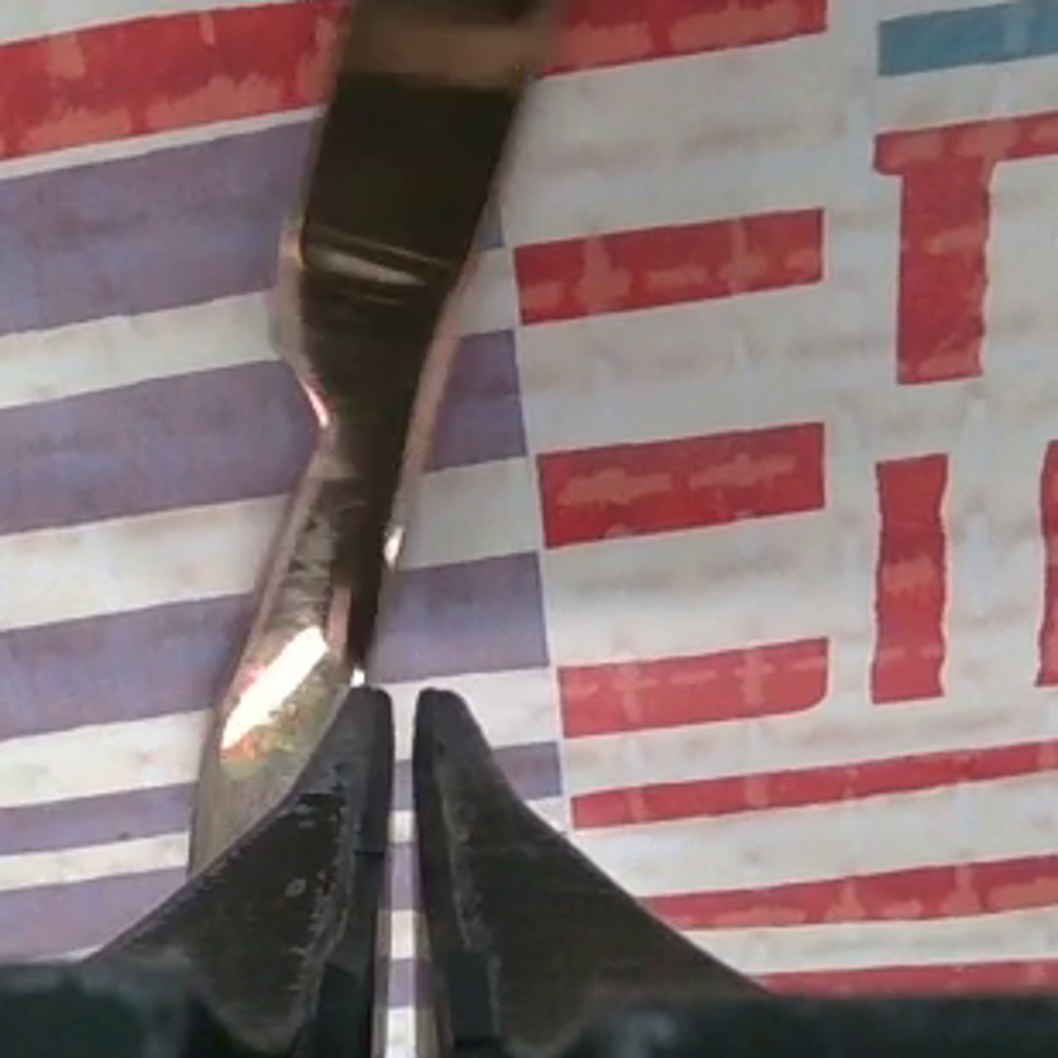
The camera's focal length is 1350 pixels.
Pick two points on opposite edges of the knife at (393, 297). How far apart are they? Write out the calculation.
True span ≈ 1.9 cm
Edges: (284, 267), (456, 315)
Apparent span = √((456 - 284)² + (315 - 267)²) = 179 px
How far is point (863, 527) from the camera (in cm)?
15.4
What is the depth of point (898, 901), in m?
0.176
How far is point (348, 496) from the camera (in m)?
0.151
